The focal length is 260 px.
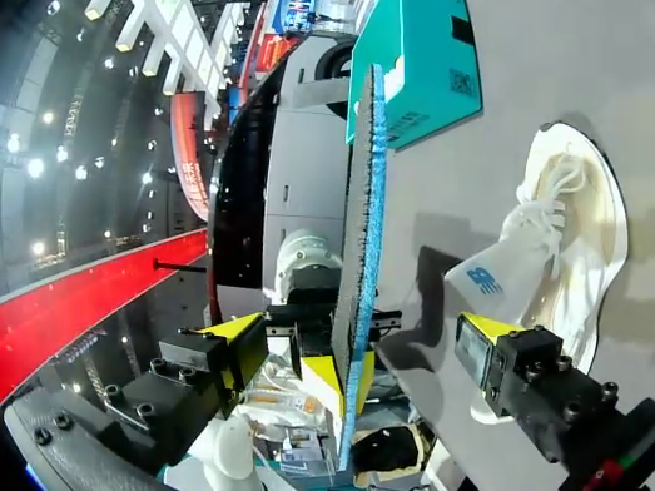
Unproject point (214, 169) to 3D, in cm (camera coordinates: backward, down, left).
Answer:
(-242.8, -72.9, 115.0)

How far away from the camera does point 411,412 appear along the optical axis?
116.5 centimetres

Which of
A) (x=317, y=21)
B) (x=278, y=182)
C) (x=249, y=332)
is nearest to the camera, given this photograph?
(x=249, y=332)

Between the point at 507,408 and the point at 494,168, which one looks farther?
the point at 494,168

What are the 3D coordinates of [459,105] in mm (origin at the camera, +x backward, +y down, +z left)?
(-327, -212, -196)

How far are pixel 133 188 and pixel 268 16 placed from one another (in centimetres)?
537.8

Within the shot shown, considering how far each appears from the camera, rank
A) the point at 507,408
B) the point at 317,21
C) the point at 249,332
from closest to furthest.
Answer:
the point at 507,408 < the point at 249,332 < the point at 317,21

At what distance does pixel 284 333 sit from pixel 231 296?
267.7 centimetres

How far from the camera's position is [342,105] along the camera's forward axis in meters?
2.467

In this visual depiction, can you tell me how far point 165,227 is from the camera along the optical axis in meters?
5.618

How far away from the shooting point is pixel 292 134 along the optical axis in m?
2.425

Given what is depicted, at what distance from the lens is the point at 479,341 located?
0.084 meters

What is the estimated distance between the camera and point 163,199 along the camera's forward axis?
5.504 meters

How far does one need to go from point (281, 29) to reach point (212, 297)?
6286mm

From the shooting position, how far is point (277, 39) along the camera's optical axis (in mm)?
5021

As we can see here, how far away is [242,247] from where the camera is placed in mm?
2577

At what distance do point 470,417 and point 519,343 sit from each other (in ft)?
1.324

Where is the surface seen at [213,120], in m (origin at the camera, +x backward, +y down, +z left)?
(-5.490, -2.895, 2.839)

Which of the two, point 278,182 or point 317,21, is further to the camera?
point 317,21

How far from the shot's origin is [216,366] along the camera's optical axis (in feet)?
0.239

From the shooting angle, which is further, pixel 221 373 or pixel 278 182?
pixel 278 182

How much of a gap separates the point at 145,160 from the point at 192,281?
2977 mm

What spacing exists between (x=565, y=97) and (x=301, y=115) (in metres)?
2.560
